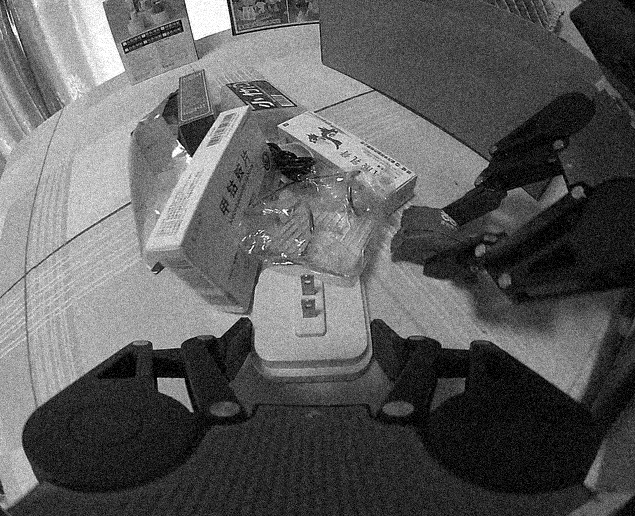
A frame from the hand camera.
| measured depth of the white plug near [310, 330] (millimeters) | 138 |
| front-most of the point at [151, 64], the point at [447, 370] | point at [447, 370] |
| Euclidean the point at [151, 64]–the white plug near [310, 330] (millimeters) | 518 |
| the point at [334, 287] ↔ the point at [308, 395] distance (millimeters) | 63 |
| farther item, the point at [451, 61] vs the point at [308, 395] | point at [451, 61] |
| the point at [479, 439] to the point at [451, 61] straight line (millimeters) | 287 |
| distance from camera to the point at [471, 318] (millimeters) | 171 |
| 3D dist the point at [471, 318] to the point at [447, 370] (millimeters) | 102 |
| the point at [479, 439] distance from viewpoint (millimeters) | 45 |
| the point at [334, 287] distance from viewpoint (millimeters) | 156 |
